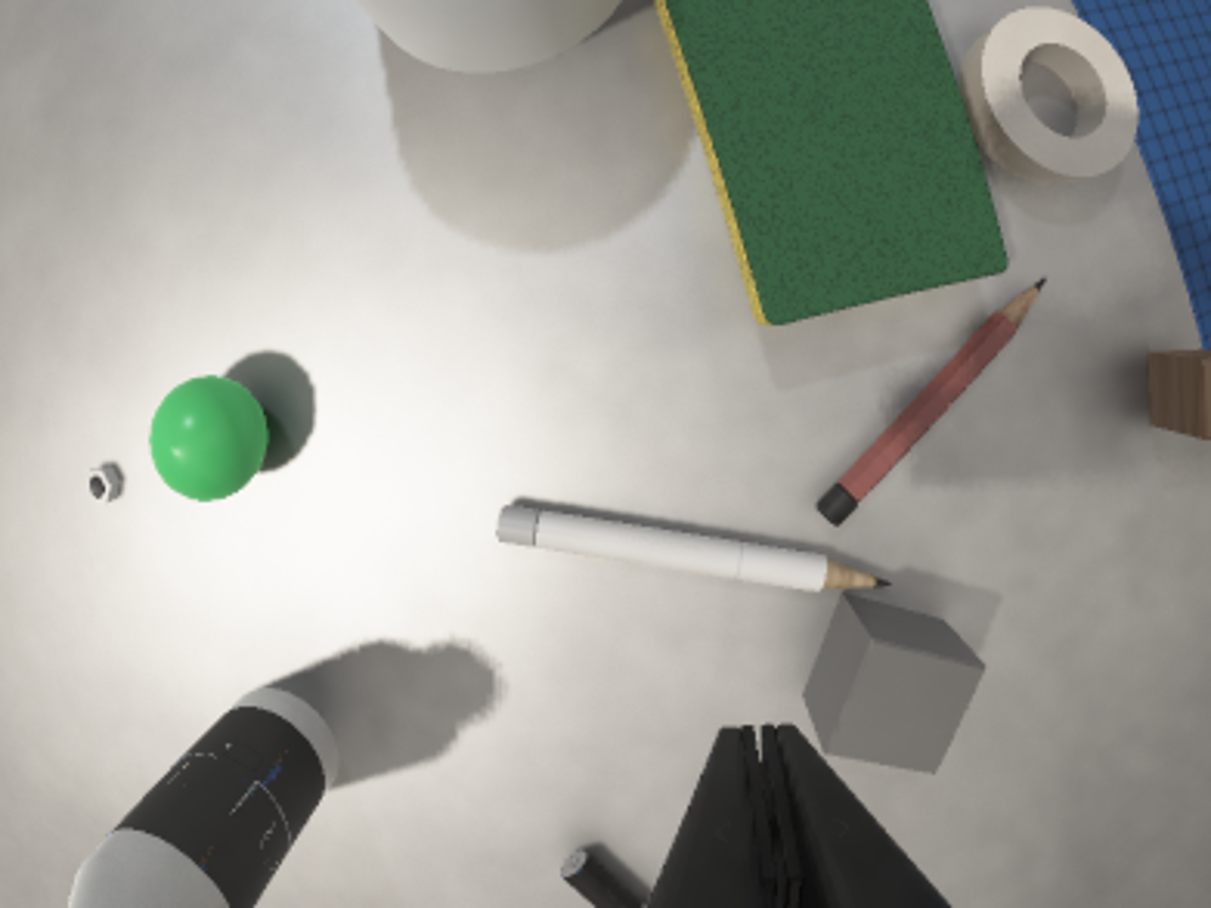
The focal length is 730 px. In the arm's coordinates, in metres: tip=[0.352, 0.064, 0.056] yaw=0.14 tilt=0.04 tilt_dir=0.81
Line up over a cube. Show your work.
Cube: at (890, 686)
Spot straight below the gripper: (712, 558)
Offset right in the picture ≈ 0.049 m
Offset up in the picture ≈ -0.032 m
Picture right, in the arm's axes = (cos(yaw), sin(yaw)) = (cos(0.14), sin(0.14)) = (0.990, 0.140)
Picture up, in the arm's axes = (-sin(yaw), cos(yaw)) = (-0.140, 0.990)
Move = offset right · picture right + offset up · picture up = 0.049 · (0.990, 0.140) + (-0.032) · (-0.140, 0.990) = (0.053, -0.025) m
Goal = tip + move = (0.352, 0.064) + (0.053, -0.025) = (0.405, 0.039) m
Length of the move = √(0.053² + (-0.025)²) = 0.059 m
Lined up before moving (within 0.02 m)? 0.059 ≥ 0.02, so no
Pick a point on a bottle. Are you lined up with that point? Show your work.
Bottle: at (181, 878)
Spot straight below the gripper: (712, 558)
Offset right in the picture ≈ -0.148 m
Offset up in the picture ≈ -0.058 m
Picture right, in the arm's axes = (cos(yaw), sin(yaw)) = (cos(0.14), sin(0.14)) = (0.990, 0.140)
Picture up, in the arm's axes = (-sin(yaw), cos(yaw)) = (-0.140, 0.990)
Move = offset right · picture right + offset up · picture up = -0.148 · (0.990, 0.140) + (-0.058) · (-0.140, 0.990) = (-0.138, -0.078) m
Goal = tip + move = (0.352, 0.064) + (-0.138, -0.078) = (0.214, -0.014) m
Length of the move = √((-0.138)² + (-0.078)²) = 0.159 m
Lined up (within 0.02 m)? 0.159 ≥ 0.02, so no
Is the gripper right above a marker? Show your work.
Marker: at (676, 550)
Spot straight below the gripper: (712, 558)
Offset right in the picture ≈ -0.011 m
Offset up in the picture ≈ 0.003 m
Picture right, in the arm's axes = (cos(yaw), sin(yaw)) = (cos(0.14), sin(0.14)) = (0.990, 0.140)
Picture up, in the arm's axes = (-sin(yaw), cos(yaw)) = (-0.140, 0.990)
Move = offset right · picture right + offset up · picture up = -0.011 · (0.990, 0.140) + 0.003 · (-0.140, 0.990) = (-0.011, 0.001) m
Goal = tip + move = (0.352, 0.064) + (-0.011, 0.001) = (0.341, 0.065) m
Length of the move = √((-0.011)² + 0.001²) = 0.011 m
Lined up (within 0.02 m)? 0.011 < 0.02, so yes
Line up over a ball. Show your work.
Ball: at (209, 438)
Spot straight below the gripper: (712, 558)
Offset right in the picture ≈ -0.146 m
Offset up in the picture ≈ 0.049 m
Picture right, in the arm's axes = (cos(yaw), sin(yaw)) = (cos(0.14), sin(0.14)) = (0.990, 0.140)
Picture up, in the arm's axes = (-sin(yaw), cos(yaw)) = (-0.140, 0.990)
Move = offset right · picture right + offset up · picture up = -0.146 · (0.990, 0.140) + 0.049 · (-0.140, 0.990) = (-0.151, 0.028) m
Goal = tip + move = (0.352, 0.064) + (-0.151, 0.028) = (0.201, 0.092) m
Length of the move = √((-0.151)² + 0.028²) = 0.154 m
Lined up before moving (within 0.02 m)? 0.154 ≥ 0.02, so no
